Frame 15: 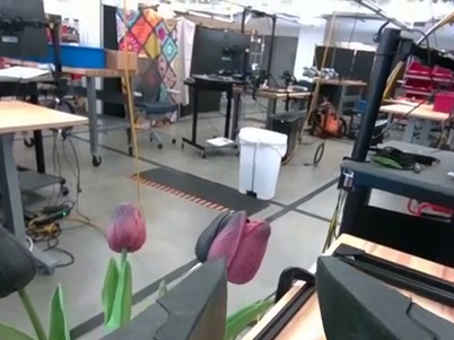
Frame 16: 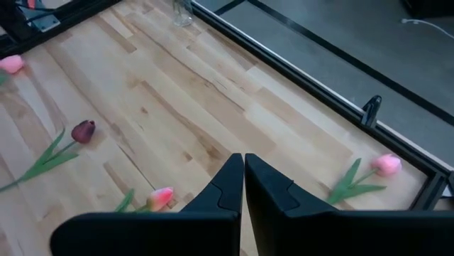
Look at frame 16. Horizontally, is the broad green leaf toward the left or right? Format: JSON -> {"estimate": "right"}
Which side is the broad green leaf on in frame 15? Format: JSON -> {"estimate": "left"}
